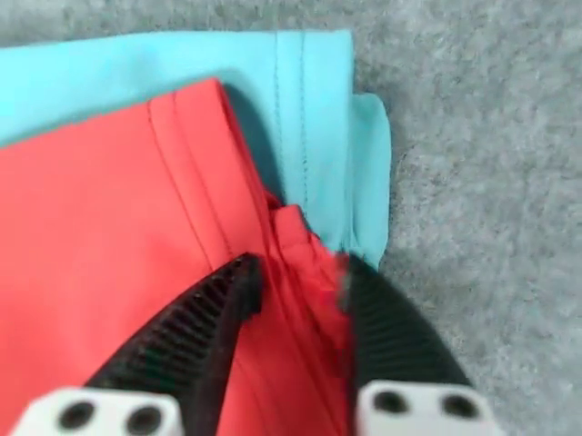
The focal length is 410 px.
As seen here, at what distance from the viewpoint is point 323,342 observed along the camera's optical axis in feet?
0.426

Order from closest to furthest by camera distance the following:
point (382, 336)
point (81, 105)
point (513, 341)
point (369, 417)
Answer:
1. point (369, 417)
2. point (382, 336)
3. point (81, 105)
4. point (513, 341)

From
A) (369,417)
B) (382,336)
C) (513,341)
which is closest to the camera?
(369,417)

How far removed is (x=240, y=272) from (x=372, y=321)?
0.040 m

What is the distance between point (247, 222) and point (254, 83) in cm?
4.0

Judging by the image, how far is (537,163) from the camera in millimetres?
144

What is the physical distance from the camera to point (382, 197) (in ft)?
0.419

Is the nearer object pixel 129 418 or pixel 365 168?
pixel 129 418

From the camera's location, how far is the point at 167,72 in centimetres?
11.3

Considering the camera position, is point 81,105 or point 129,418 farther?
point 81,105

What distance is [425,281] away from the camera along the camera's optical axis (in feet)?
0.517

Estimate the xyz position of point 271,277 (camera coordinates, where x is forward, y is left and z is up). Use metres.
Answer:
(0.126, 0.004, -0.020)

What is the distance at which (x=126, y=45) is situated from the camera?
0.367 ft

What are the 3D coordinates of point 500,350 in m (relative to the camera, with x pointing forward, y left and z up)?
(0.169, -0.088, -0.056)

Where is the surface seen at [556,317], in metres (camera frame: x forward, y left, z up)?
(0.165, -0.108, -0.042)

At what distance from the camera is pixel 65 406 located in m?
0.073

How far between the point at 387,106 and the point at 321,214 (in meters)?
0.045

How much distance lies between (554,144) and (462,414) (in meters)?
0.110

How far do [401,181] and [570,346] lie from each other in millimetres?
105

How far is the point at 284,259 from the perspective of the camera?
4.97 inches

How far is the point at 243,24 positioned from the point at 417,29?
0.054 m

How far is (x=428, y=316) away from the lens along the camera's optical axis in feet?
0.535
